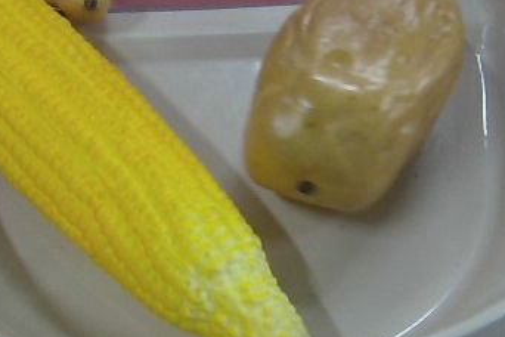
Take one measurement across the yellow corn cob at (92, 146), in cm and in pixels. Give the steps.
Actual size ≈ 4.0 cm
Edges: (36, 203), (142, 96)
Size in pixels = √((142 - 36)² + (203 - 96)²) = 151 px
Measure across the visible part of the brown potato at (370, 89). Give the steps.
Actual size ≈ 5.0 cm
Edges: (275, 39), (433, 123)
Size in pixels = √((433 - 275)² + (123 - 39)²) = 179 px
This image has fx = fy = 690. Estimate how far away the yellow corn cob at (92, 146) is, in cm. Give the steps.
Depth = focal length · actual size / size in pixels = 690 · 4.0 / 151 = 18.3 cm
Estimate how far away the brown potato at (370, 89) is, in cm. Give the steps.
Depth = focal length · actual size / size in pixels = 690 · 5.0 / 179 = 19.3 cm
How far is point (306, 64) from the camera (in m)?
0.186
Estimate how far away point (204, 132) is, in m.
0.225
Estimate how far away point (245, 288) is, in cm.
15.8
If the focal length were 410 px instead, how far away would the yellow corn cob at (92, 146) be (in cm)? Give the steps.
Depth = focal length · actual size / size in pixels = 410 · 4.0 / 151 = 10.9 cm
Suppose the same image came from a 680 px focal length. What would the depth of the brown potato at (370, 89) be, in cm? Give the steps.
Depth = focal length · actual size / size in pixels = 680 · 5.0 / 179 = 19.0 cm
